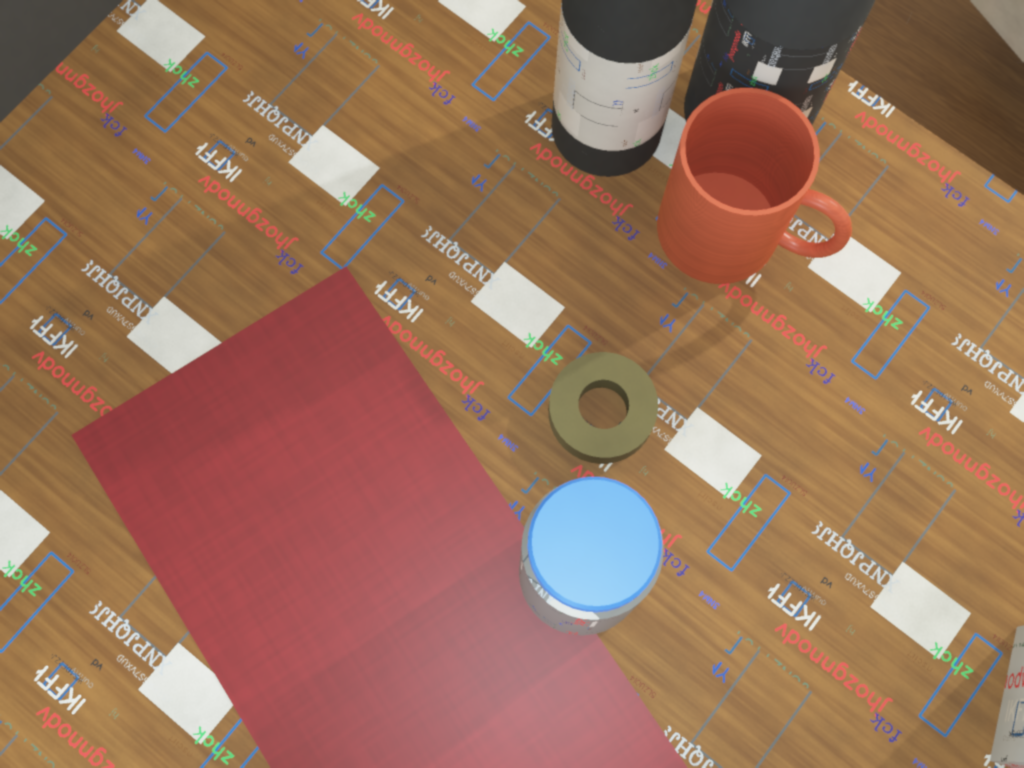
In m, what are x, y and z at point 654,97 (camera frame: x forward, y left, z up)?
(0.773, -0.086, 0.172)

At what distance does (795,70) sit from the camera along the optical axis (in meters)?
0.744

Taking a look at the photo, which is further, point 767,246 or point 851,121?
point 851,121

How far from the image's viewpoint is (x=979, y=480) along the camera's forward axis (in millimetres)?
815

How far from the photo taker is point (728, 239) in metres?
0.775

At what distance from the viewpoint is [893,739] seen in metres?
0.771

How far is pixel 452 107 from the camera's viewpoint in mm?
881

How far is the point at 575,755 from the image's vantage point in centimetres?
76.7

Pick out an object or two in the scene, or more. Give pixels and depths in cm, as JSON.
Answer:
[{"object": "jar", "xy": [589, 555], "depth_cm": 67.0}, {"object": "mug", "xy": [744, 172], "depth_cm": 85.6}]

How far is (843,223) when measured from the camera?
2.509ft

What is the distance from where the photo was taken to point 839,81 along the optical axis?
88.9cm

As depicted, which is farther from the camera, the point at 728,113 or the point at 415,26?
the point at 415,26

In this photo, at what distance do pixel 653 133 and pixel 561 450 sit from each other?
0.212m

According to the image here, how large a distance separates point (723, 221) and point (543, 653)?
28.1 centimetres

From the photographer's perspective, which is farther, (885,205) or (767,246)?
(885,205)

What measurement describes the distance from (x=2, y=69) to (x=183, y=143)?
0.401ft

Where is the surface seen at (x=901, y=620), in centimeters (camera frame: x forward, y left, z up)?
(79.0, -23.9, -14.5)
